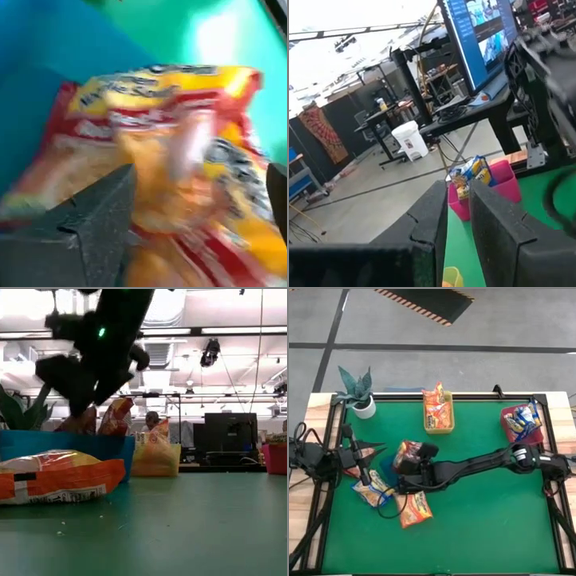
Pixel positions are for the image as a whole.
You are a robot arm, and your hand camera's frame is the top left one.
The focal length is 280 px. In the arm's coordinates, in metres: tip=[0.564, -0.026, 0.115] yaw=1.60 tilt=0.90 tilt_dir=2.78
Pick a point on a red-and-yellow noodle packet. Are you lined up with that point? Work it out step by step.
Red-and-yellow noodle packet: at (167, 162)
Where the gripper would land if it went straight down: (189, 187)
Error right in the picture ≈ -0.012 m
Error up in the picture ≈ 0.008 m
Picture right, in the arm's axes = (cos(yaw), sin(yaw)) = (cos(1.60), sin(1.60)) = (-0.029, 1.000)
Picture up, in the arm's axes = (-sin(yaw), cos(yaw)) = (-1.000, -0.029)
Move = error right × picture right + error up × picture up = -0.012 × (-0.029, 1.000) + 0.008 × (-1.000, -0.029) = (-0.008, -0.012) m
New position = tip + move = (0.564, -0.026) + (-0.008, -0.012) = (0.556, -0.038) m
Distance to move = √((-0.008)² + (-0.012)²) = 0.014 m
Lined up (within 0.02 m)? 0.014 < 0.02, so yes
